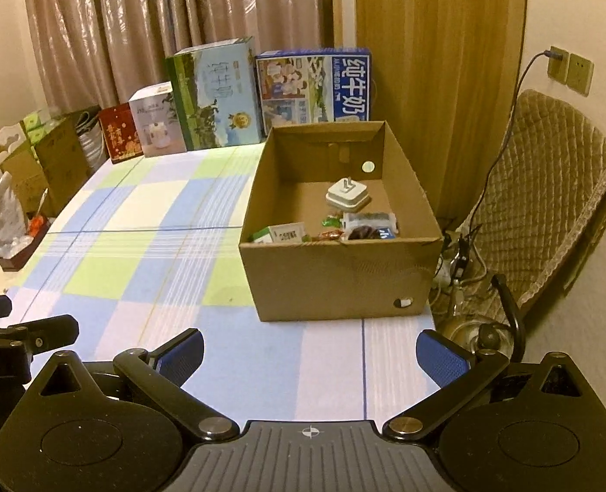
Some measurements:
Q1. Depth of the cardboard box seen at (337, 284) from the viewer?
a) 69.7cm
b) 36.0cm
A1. b

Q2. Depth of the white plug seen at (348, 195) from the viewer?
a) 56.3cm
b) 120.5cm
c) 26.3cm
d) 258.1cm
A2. a

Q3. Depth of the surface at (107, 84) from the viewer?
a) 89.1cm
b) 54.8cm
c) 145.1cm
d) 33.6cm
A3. c

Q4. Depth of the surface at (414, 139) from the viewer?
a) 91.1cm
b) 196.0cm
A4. a

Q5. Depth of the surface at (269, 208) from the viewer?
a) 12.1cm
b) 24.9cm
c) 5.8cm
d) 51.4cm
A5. d

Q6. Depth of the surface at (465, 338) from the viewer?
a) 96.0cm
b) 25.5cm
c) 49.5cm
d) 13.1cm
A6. c

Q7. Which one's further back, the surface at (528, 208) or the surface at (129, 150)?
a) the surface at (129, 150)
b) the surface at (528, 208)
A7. a

